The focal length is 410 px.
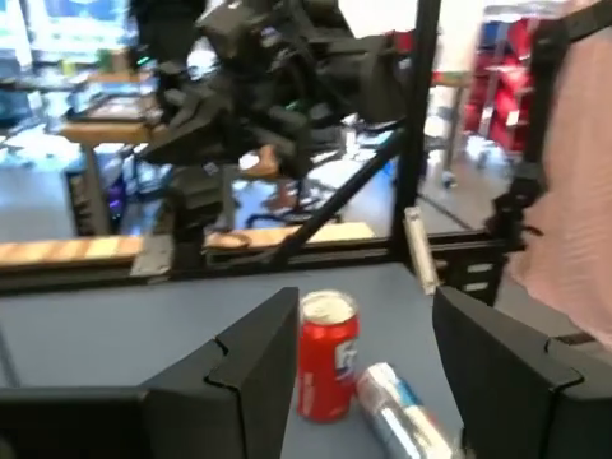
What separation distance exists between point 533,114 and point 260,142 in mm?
587

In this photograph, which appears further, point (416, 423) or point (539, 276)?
point (539, 276)

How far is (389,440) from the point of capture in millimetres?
370

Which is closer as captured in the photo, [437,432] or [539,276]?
[437,432]

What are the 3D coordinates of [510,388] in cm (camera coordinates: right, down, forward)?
(3.4, 2.7, 6.7)

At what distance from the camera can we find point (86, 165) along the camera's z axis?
6.088 feet

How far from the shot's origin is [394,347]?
52.4 cm

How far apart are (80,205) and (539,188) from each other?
2.374 metres

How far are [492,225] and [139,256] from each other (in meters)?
0.662

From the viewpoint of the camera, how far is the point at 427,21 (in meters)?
0.572

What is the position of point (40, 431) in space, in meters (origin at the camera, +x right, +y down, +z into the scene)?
(-0.023, 0.018, 0.037)

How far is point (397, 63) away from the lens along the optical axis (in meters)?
0.389

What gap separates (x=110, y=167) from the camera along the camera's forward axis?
2.331 m

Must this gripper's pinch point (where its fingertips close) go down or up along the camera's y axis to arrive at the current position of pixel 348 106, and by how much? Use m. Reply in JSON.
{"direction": "up", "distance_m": 0.133}

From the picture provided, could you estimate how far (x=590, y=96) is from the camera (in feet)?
6.098

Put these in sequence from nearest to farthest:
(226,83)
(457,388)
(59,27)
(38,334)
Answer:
(457,388) → (226,83) → (38,334) → (59,27)

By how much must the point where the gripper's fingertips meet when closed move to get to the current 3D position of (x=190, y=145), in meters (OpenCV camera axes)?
(-0.112, -0.090, 0.244)

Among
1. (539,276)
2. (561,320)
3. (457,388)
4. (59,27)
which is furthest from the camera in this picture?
(59,27)

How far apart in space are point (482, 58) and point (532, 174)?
3.942 m

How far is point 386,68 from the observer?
1.249ft

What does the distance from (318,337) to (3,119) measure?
4260mm

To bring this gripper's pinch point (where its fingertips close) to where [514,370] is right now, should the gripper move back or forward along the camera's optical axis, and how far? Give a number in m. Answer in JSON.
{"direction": "back", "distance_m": 0.043}

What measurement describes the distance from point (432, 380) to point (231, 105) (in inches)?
14.54

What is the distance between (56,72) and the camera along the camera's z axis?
3.648 metres

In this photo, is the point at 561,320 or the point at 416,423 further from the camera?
the point at 561,320

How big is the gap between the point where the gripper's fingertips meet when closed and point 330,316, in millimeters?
279

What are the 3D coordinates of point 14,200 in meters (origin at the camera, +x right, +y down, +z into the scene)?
(-2.146, -0.211, 3.140)
